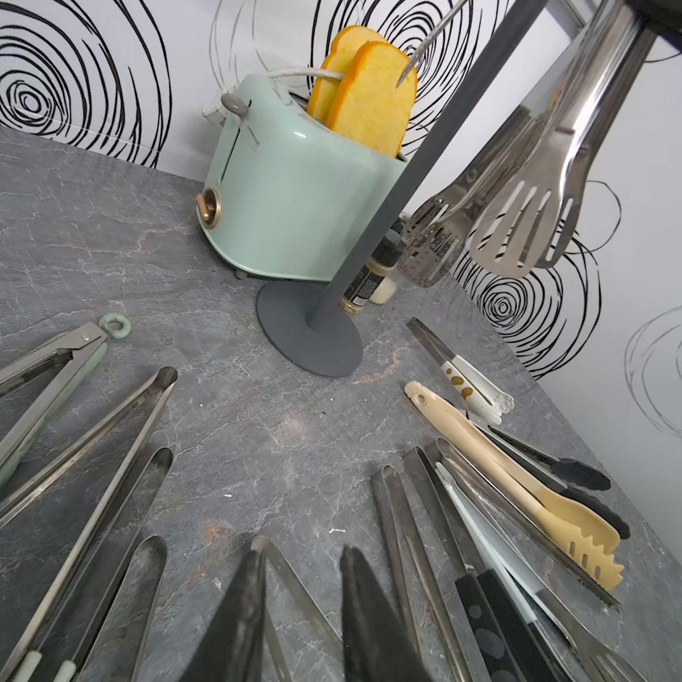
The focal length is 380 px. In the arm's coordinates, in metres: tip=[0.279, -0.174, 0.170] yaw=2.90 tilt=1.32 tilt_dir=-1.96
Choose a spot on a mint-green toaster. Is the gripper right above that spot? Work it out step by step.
Mint-green toaster: at (299, 186)
Where the gripper would land: (142, 669)
Offset right in the picture ≈ 0.021 m
Offset up in the picture ≈ 0.331 m
Picture right, in the arm's axes = (cos(yaw), sin(yaw)) = (cos(2.90), sin(2.90)) = (-0.971, 0.239)
Picture up, in the arm's axes = (-sin(yaw), cos(yaw)) = (-0.239, -0.971)
Move = offset right · picture right + offset up · picture up = 0.021 · (-0.971, 0.239) + 0.331 · (-0.239, -0.971) = (-0.100, -0.316) m
New position = tip + move = (0.279, -0.174) + (-0.100, -0.316) = (0.179, -0.490) m
Length of the move = √((-0.100)² + (-0.316)²) = 0.331 m
Lined up (within 0.02 m)? 0.331 ≥ 0.02, so no
